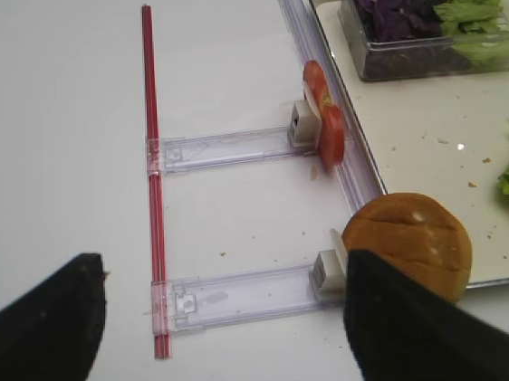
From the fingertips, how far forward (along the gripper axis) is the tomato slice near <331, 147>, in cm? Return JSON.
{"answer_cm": 23.5}

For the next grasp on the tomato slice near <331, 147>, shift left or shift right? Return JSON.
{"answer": "right"}

